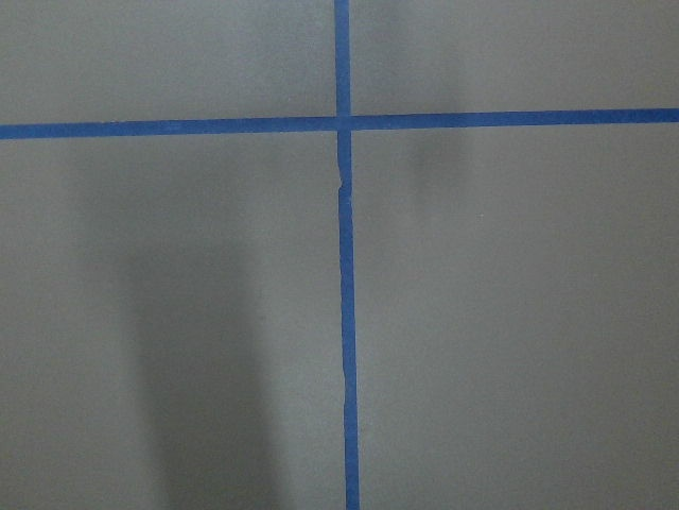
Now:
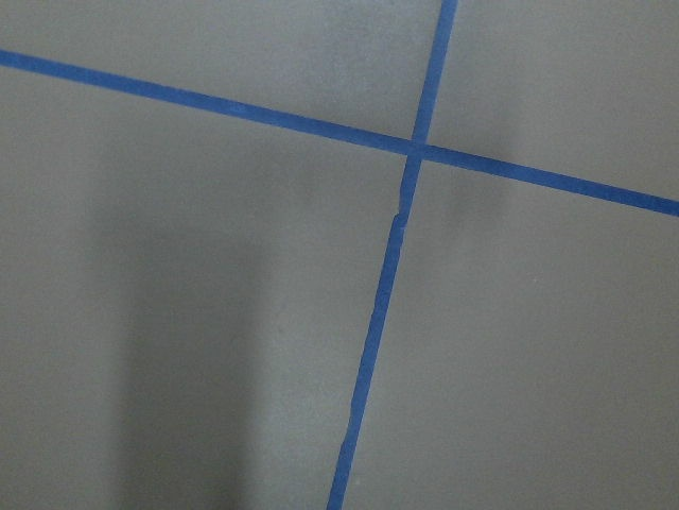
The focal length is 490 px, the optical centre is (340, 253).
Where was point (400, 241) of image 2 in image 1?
[350, 210]
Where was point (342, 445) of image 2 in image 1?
[344, 407]
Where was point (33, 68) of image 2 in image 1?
out of view
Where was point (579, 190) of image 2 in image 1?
[503, 123]
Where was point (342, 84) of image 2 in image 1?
[261, 80]
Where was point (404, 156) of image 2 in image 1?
[334, 132]
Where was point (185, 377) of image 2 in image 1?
[188, 379]
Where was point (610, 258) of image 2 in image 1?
[547, 178]
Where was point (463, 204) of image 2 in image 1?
[399, 162]
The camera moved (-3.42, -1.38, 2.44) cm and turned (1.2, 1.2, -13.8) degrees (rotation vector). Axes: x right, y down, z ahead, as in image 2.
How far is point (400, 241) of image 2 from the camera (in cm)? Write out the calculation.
Same point in image 1: (350, 210)
Lens distortion: small
Without the rotation = (350, 210) rotated by (-1.2, -1.2, 13.8) degrees = (349, 223)
Parallax in x = 349 − 400 = -51 px
Pixels from centre = 349 − 340 = 9 px
Depth = (focal length × move right − pixels from centre × move ahead) ÷ parallax = (490 × (-3.42) − 9 × 2.44) ÷ (-51) = (-1675.8 − 21.96) ÷ (-51) = -1697.76 ÷ (-51) = 33.3 cm
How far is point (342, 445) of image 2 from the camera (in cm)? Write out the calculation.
Same point in image 1: (344, 407)
Lens distortion: small
Without the rotation = (344, 407) rotated by (-1.2, -1.2, 13.8) degrees = (295, 414)
Parallax in x = 295 − 342 = -47 px
Pixels from centre = 295 − 340 = -45 px
Depth = (focal length × move right − pixels from centre × move ahead) ÷ parallax = (490 × (-3.42) − (-45) × 2.44) ÷ (-47) = (-1675.8 − (-109.8)) ÷ (-47) = -1566 ÷ (-47) = 33.3 cm
